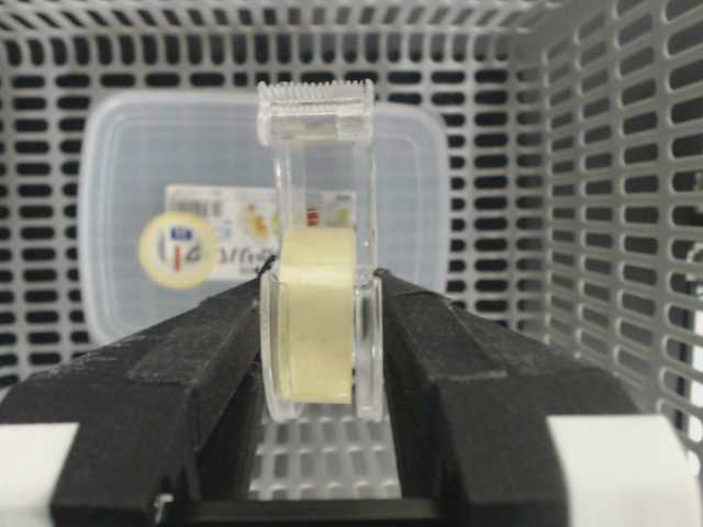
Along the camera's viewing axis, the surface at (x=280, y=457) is 42.5 centimetres out.
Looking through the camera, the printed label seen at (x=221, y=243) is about 40.1 centimetres away.
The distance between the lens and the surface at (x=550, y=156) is 46.5 centimetres.
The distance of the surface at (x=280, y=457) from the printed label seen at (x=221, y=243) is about 13.6 centimetres.
